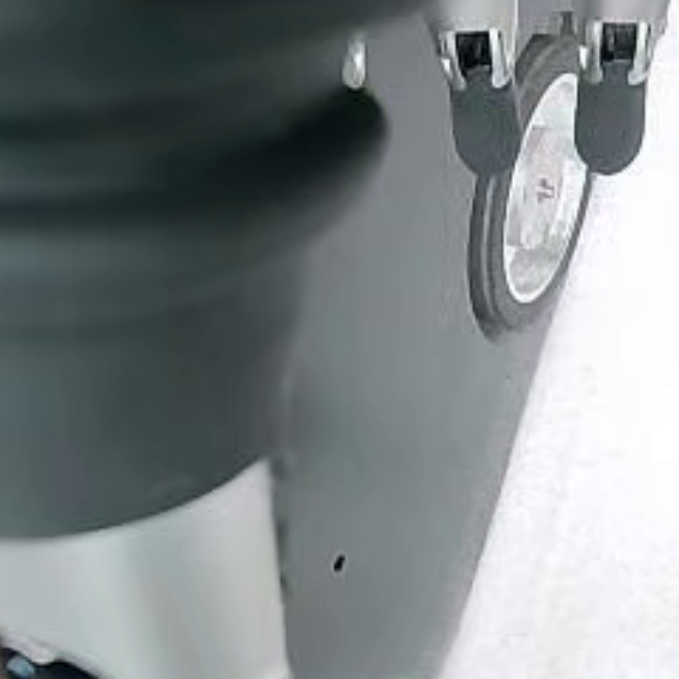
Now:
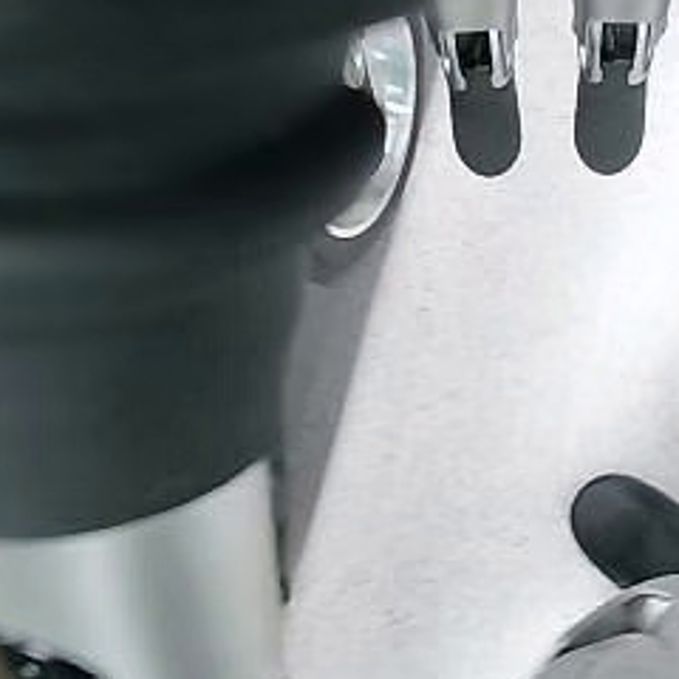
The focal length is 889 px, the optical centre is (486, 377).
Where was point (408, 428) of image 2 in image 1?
[572, 484]
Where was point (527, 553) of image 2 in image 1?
out of view
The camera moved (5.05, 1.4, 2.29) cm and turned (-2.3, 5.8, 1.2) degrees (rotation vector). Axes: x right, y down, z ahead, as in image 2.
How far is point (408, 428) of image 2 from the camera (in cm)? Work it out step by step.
Same point in image 1: (572, 484)
Lens distortion: small
Corrected for the turn = (572, 484) rotated by (2.3, -5.8, -1.2) degrees = (483, 447)
Parallax in x = 483 - 408 = 75 px
Pixels from centre = 483 - 486 = -3 px
Depth = (focal length * move right - pixels from centre * move ahead) / parallax = (889 * 5.05 - (-3) * 2.29) / 75 = (4489.45 - (-6.87)) / 75 = 4496.32 / 75 = 60.0 cm
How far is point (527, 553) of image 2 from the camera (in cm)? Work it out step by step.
Same point in image 1: out of view, so can't triangulate
Depth by eye ≈ 58.3 cm
